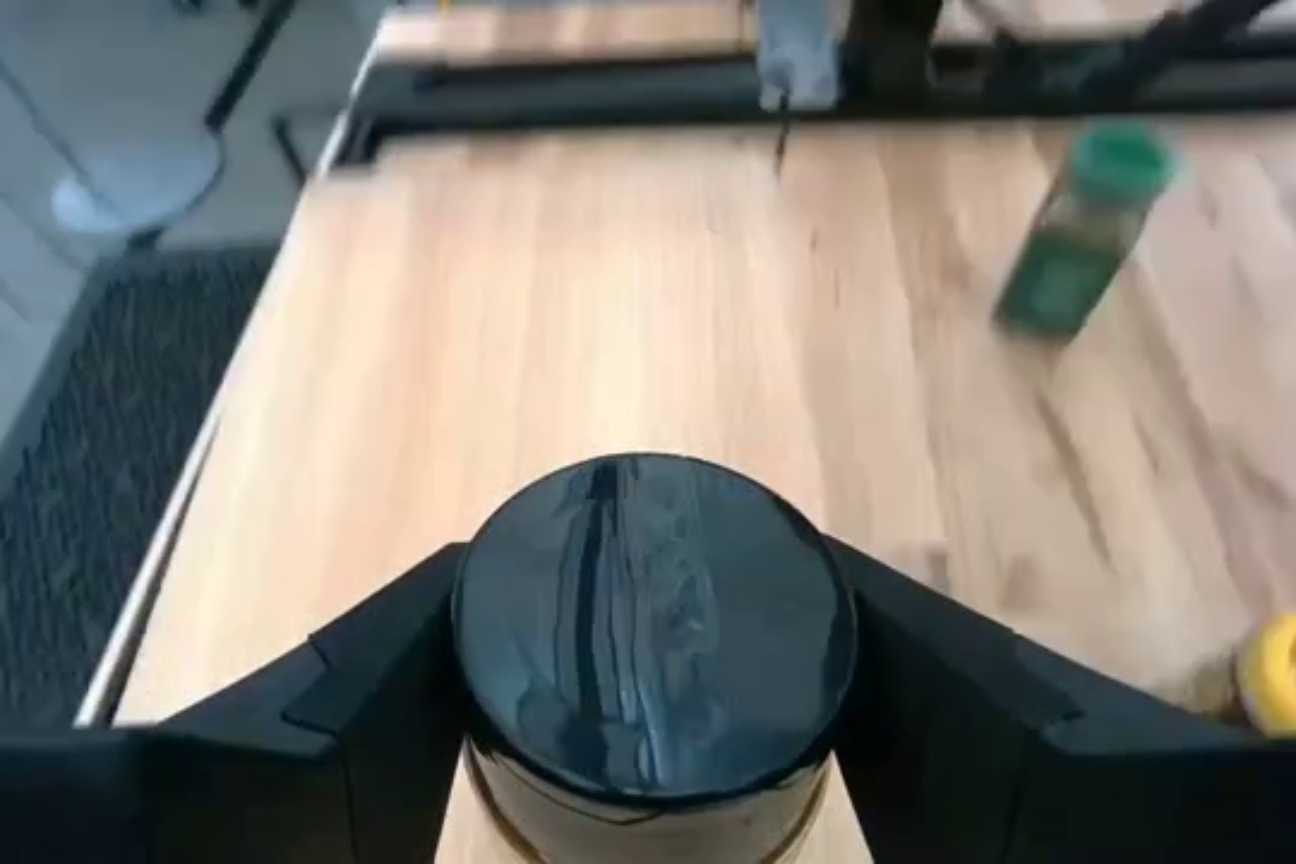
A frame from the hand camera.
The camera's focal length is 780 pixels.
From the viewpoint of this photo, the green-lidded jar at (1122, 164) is 34 centimetres away.
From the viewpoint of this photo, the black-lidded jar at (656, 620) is 9 centimetres away.
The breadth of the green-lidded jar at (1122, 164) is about 4 centimetres.
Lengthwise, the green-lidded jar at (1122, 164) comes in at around 11 centimetres.
